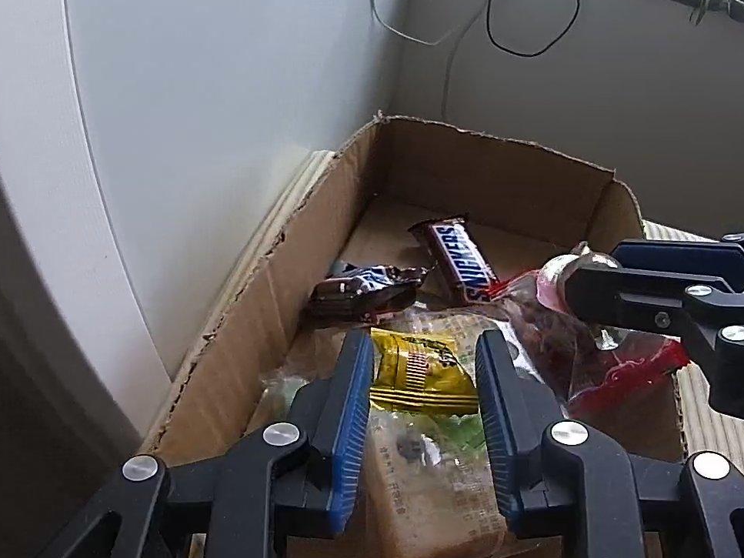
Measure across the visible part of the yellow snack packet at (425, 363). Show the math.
Actual span ≈ 2.1 cm
Edge pixels: (420, 412), (428, 335)
Span in the image = sqrt((428 - 420)^2 + (412 - 335)^2) = 77 px
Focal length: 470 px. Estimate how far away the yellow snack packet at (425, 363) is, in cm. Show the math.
Distance from the camera = focal length * actual span / span in the image = 470 * 2.1 / 77 = 12.8 cm
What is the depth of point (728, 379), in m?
0.079
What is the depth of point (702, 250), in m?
0.143
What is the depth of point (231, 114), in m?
0.227
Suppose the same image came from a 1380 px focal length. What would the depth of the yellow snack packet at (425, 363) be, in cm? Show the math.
Distance from the camera = focal length * actual span / span in the image = 1380 * 2.1 / 77 = 37.6 cm
